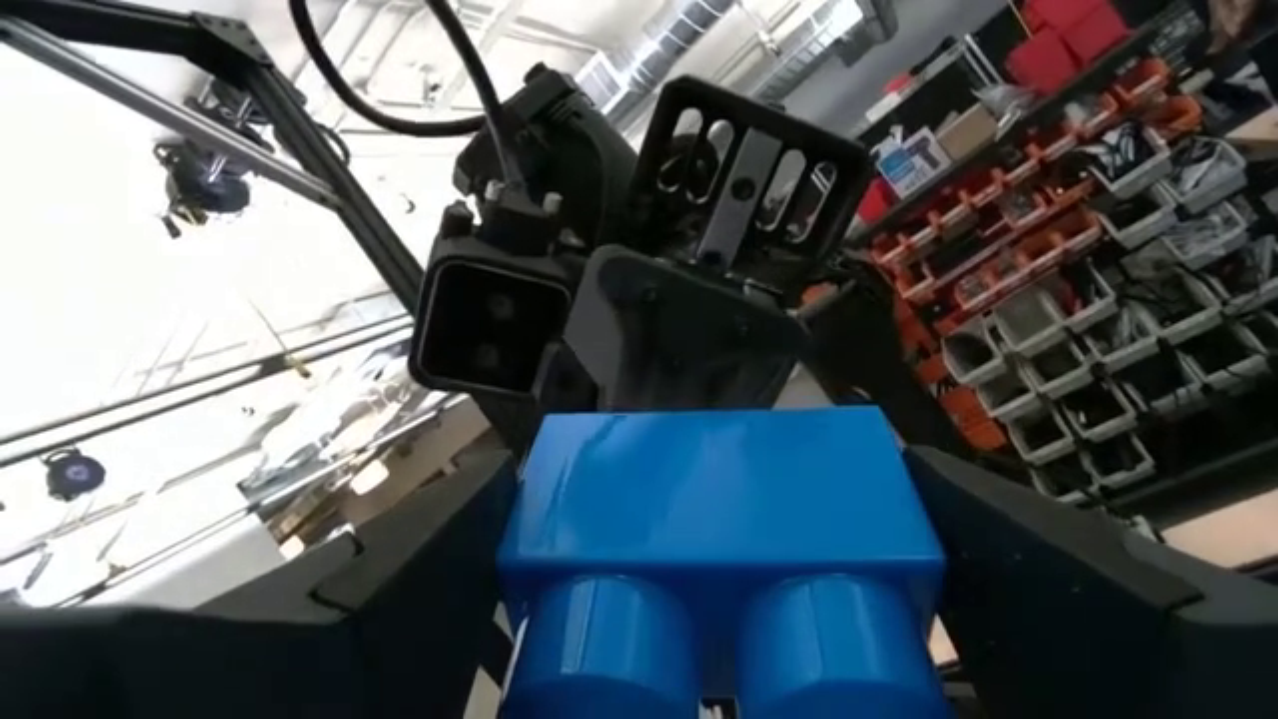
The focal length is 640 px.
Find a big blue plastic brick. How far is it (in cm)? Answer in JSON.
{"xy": [721, 558], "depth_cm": 8.8}
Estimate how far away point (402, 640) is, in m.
0.066
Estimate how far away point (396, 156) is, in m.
3.409
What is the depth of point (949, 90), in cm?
392.9
